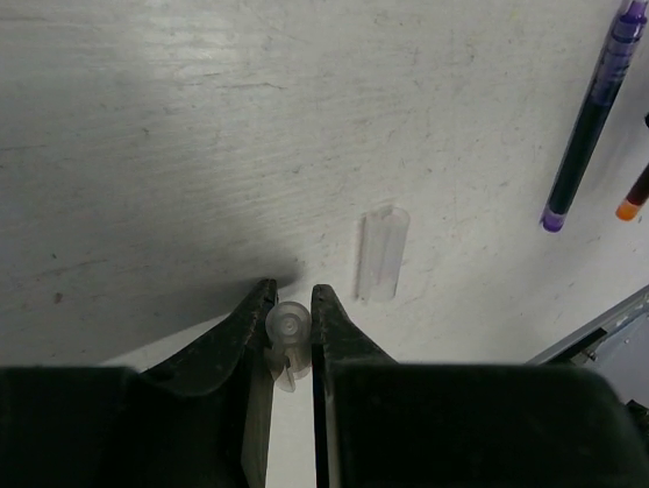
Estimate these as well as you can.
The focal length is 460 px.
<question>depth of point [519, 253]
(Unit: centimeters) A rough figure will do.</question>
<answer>26 centimeters</answer>
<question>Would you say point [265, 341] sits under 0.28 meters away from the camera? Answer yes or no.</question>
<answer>yes</answer>
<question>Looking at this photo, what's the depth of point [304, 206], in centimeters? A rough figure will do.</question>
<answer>14 centimeters</answer>
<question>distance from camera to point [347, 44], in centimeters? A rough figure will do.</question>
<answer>11 centimeters</answer>
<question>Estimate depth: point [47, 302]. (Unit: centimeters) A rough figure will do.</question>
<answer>11 centimeters</answer>
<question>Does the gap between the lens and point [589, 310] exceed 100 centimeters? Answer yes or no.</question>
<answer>no</answer>
